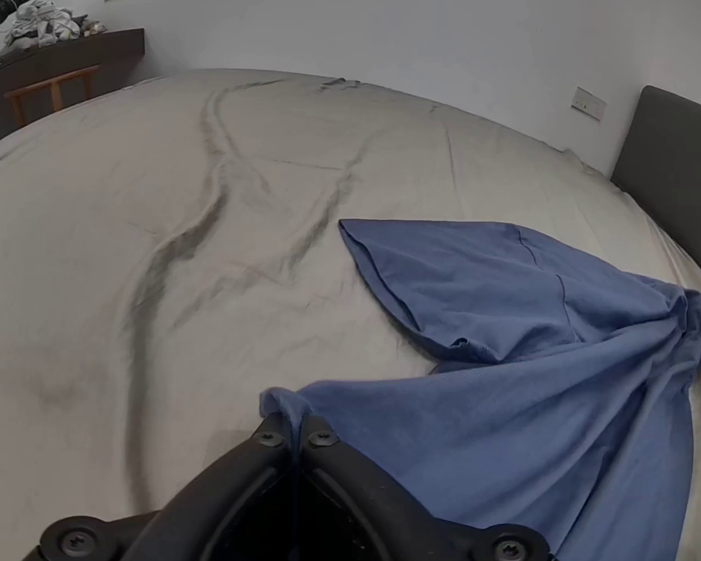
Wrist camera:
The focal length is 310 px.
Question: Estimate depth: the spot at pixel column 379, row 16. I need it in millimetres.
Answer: I'd estimate 897 millimetres.

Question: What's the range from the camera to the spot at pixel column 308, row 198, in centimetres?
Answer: The camera is 31.8 centimetres from the spot at pixel column 308, row 198.

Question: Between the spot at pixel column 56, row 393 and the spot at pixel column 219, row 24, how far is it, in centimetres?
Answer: Close to 143.9 centimetres.

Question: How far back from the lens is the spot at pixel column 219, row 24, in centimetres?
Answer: About 92.9 centimetres.

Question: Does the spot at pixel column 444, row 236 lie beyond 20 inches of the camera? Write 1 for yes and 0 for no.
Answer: 0

